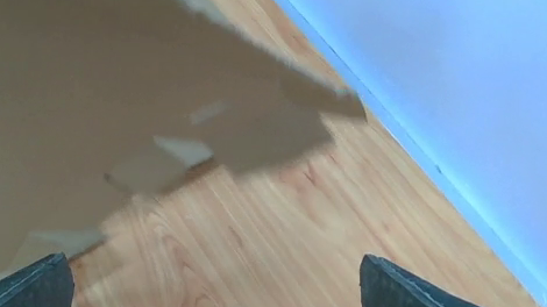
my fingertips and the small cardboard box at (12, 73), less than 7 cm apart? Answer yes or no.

no

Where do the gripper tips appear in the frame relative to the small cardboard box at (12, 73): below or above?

below

